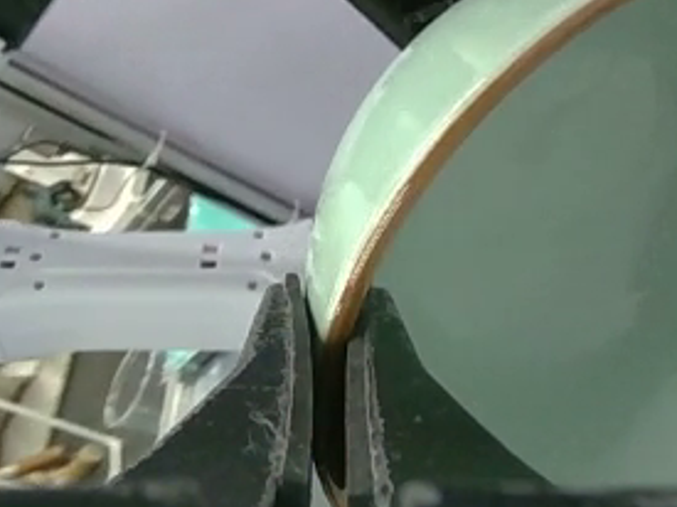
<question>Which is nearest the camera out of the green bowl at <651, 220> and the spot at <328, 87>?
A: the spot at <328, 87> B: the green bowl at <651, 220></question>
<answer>B</answer>
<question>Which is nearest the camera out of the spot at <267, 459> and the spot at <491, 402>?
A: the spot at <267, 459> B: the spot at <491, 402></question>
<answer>A</answer>
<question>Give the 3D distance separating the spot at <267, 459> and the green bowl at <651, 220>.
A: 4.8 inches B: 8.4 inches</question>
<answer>A</answer>
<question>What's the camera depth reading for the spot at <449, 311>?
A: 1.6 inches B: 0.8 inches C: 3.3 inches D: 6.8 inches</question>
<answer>D</answer>
